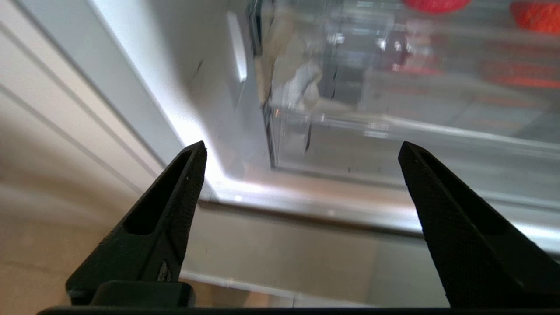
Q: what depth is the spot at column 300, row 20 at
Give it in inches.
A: 10.6 in from the camera.
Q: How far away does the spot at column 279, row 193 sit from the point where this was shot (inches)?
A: It's about 9.1 in away.
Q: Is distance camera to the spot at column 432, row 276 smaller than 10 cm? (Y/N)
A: N
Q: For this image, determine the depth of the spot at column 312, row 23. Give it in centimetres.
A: Its depth is about 27.0 cm.
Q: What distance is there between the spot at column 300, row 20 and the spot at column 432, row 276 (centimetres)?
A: Around 25.9 cm, point to point.
